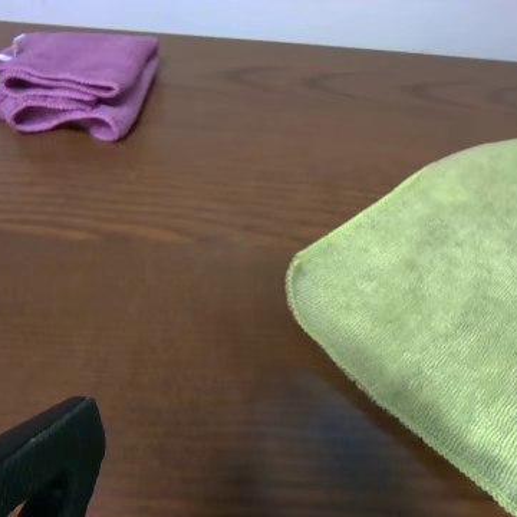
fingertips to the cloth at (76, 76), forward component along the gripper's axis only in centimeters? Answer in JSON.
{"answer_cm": 32.1}
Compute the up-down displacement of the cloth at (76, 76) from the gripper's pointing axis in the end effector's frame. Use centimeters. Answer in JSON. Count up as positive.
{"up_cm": 4.1}
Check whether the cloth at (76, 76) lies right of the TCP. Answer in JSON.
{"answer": false}
